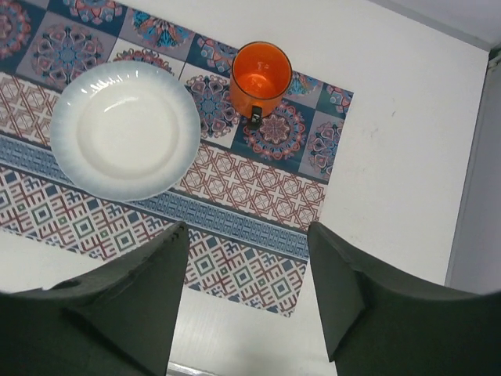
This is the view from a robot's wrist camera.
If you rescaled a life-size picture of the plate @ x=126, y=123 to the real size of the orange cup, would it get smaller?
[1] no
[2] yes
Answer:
[2]
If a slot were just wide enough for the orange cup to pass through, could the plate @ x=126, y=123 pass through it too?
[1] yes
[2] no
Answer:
[2]
